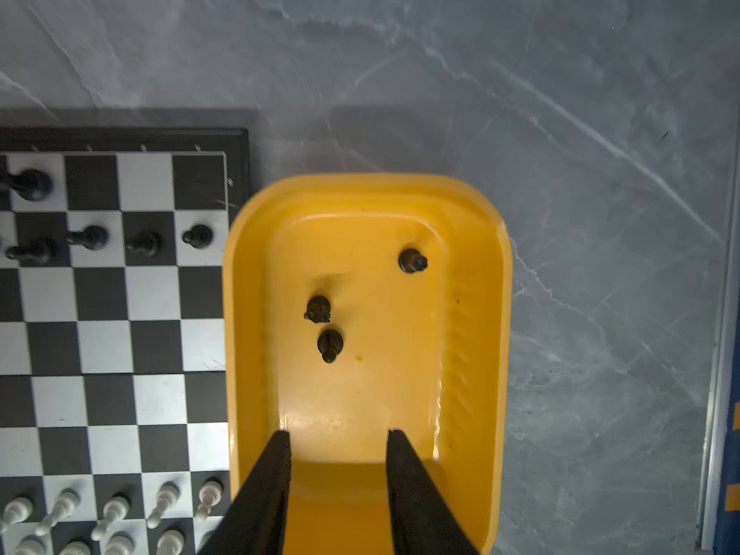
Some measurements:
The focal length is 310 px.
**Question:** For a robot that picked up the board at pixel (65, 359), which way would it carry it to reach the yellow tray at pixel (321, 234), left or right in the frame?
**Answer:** Right

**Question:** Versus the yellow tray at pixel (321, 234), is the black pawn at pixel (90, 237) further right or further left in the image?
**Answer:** Left

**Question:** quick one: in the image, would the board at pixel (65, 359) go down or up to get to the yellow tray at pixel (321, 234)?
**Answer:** Up

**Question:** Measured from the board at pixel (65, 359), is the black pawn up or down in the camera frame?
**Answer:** Up

